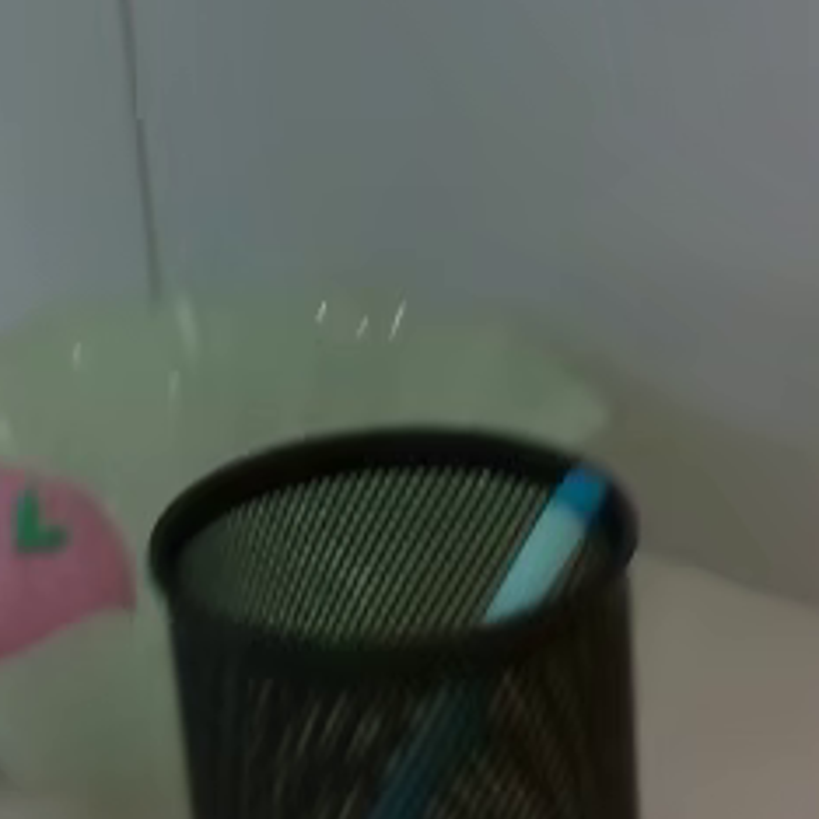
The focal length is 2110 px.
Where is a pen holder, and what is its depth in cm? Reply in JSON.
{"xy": [327, 568], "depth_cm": 40.2}
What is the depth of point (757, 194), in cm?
51.1
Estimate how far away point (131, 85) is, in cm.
66.9
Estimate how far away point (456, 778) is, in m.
0.336
